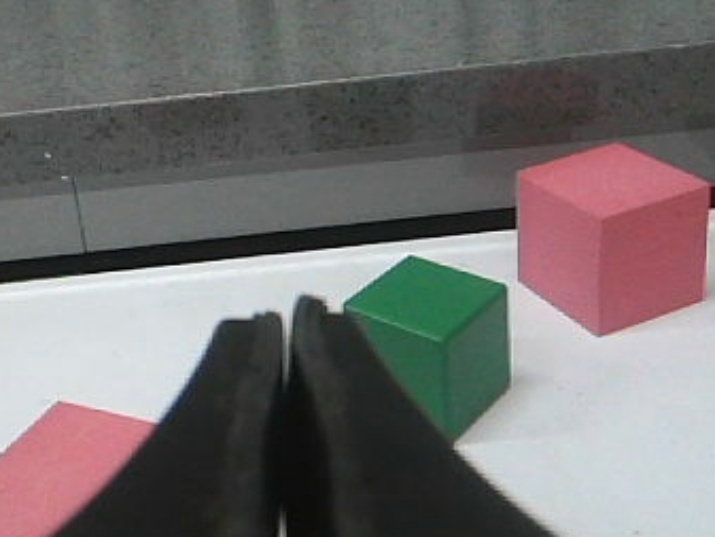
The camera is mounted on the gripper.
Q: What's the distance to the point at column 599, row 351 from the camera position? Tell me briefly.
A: Roughly 0.460m from the viewpoint.
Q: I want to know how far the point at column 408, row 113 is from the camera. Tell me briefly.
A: About 0.518m.
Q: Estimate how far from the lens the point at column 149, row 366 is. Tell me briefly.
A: I'd estimate 0.469m.
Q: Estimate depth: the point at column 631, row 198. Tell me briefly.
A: Roughly 0.457m from the viewpoint.
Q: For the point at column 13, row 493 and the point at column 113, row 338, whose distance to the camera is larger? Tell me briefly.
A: That's the point at column 113, row 338.
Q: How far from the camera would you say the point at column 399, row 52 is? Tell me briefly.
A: Roughly 0.539m from the viewpoint.
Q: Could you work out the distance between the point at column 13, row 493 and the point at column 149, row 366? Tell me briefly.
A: approx 0.157m
